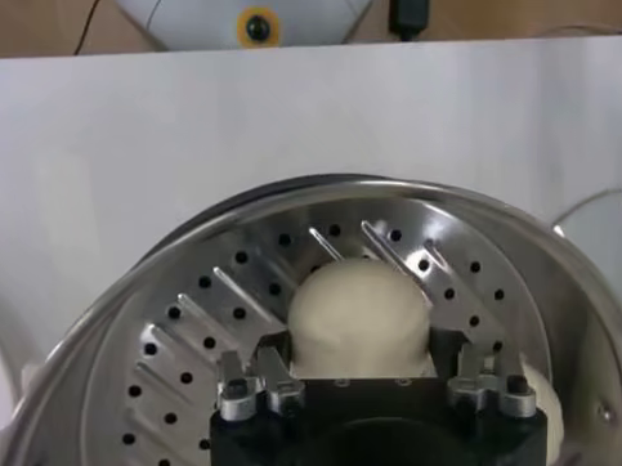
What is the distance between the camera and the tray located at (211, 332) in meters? 0.233
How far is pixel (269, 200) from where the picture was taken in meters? 0.160
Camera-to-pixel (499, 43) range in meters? 0.396
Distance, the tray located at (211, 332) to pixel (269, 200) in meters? 0.106
